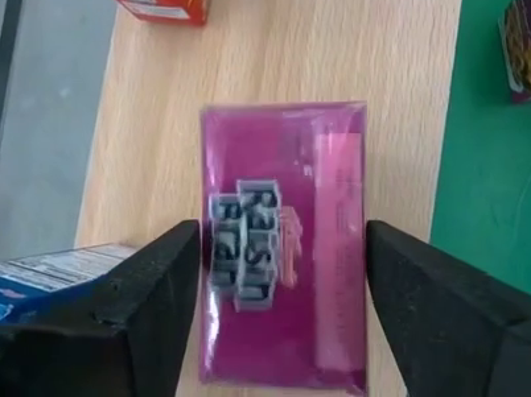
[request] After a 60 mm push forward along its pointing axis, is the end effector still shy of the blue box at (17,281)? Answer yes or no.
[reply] No
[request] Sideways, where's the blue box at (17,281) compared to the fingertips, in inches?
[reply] Left by 3.5 in
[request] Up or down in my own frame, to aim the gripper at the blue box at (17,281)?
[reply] Down
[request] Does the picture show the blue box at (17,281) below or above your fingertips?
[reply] Below
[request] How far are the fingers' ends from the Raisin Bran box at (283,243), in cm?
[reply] 0.6 cm
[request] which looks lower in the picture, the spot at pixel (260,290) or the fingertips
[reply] The spot at pixel (260,290)
